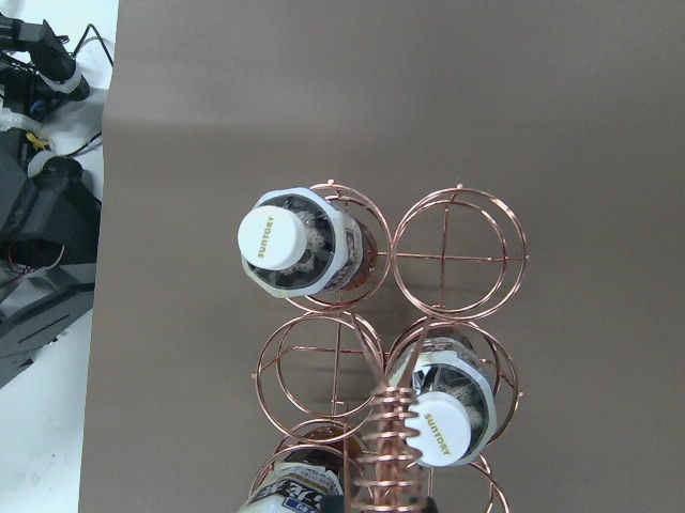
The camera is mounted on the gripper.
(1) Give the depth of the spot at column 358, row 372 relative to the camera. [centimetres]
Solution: 48.2
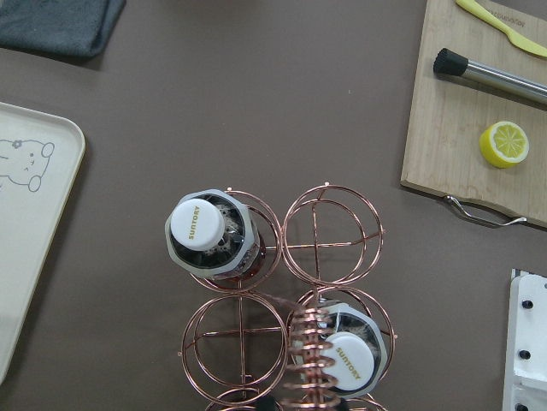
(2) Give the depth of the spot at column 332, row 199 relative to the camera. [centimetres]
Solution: 49.5
